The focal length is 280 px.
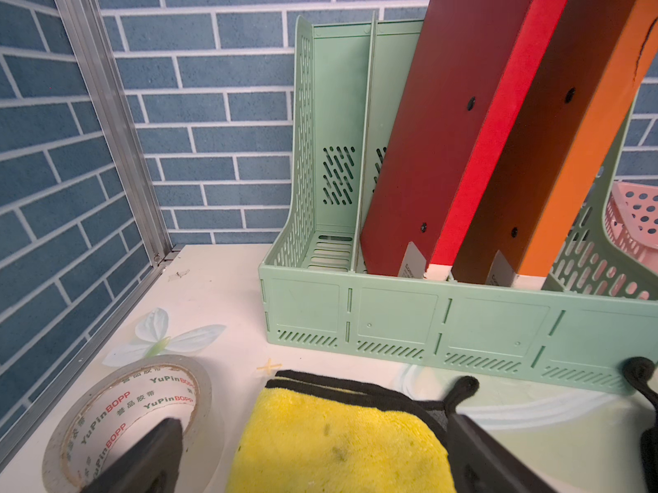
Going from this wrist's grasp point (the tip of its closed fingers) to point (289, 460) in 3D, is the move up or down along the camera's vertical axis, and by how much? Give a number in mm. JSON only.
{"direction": "down", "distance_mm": 73}

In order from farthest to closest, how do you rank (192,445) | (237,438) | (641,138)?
(641,138), (237,438), (192,445)

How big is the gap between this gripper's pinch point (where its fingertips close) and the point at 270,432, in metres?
0.11

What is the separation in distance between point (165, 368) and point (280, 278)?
4.38 inches

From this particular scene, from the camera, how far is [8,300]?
0.866 feet

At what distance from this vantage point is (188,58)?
383 mm

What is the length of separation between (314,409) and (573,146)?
23.1 centimetres

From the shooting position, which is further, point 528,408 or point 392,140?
point 392,140

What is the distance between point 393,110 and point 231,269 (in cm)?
31.1

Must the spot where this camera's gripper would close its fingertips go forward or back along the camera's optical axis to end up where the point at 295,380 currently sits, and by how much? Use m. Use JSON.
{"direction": "forward", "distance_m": 0.128}

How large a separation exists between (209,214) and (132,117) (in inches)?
6.77

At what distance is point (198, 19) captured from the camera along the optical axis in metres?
0.36

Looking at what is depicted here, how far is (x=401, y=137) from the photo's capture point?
33.9 cm

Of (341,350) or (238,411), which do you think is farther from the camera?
(341,350)

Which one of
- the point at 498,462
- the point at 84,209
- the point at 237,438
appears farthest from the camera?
the point at 84,209

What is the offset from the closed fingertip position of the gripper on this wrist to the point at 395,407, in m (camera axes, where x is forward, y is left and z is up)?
(0.101, -0.051, -0.053)

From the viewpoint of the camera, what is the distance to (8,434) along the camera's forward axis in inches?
9.35

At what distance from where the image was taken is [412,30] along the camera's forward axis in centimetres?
35.5

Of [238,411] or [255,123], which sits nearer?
[238,411]

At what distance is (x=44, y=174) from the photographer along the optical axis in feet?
1.00

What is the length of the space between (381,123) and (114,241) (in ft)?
1.39

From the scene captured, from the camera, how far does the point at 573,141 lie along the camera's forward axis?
0.18 m

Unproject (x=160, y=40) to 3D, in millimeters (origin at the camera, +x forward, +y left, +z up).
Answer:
(374, 229, 261)

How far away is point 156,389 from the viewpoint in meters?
0.21

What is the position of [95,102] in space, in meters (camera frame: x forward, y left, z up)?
(0.362, 0.313, 0.181)

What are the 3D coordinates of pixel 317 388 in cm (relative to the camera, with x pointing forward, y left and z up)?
(20.8, 1.0, -10.3)

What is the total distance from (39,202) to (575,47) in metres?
0.50
